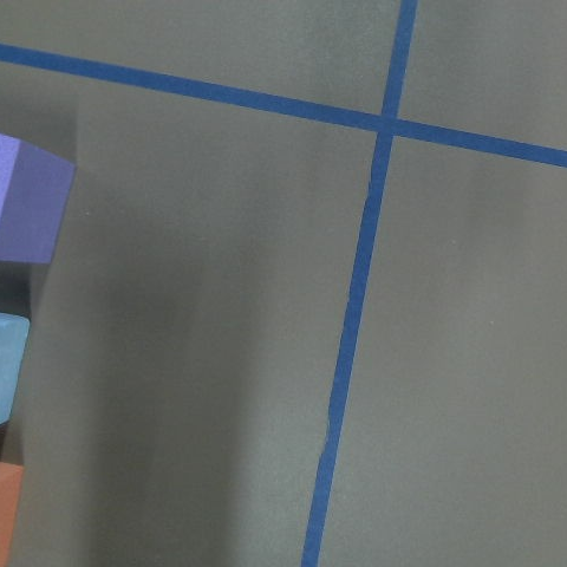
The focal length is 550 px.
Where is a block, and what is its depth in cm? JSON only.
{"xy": [24, 183], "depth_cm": 27.8}
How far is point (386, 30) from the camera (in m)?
0.336
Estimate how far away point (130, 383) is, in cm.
33.0
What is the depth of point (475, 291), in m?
0.343
